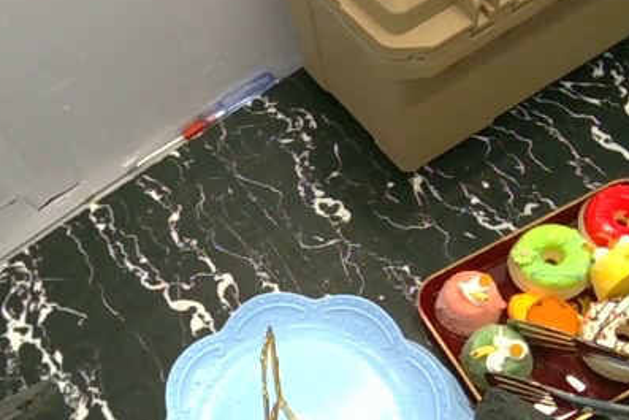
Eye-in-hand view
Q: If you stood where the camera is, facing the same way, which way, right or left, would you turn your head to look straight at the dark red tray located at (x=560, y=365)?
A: right
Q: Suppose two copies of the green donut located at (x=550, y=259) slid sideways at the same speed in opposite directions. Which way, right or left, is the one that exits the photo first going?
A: right
